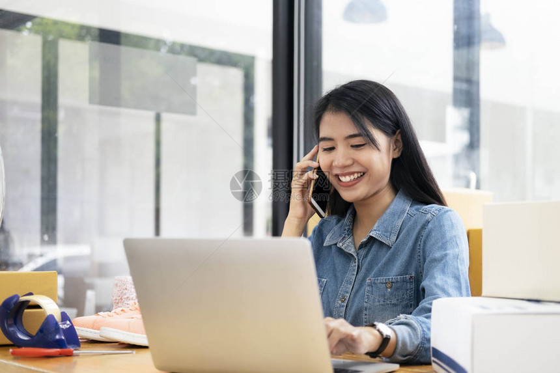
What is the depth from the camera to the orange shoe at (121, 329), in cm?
104.5
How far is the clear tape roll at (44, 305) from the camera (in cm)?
104.1
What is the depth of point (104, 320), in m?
1.130
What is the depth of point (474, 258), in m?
1.424
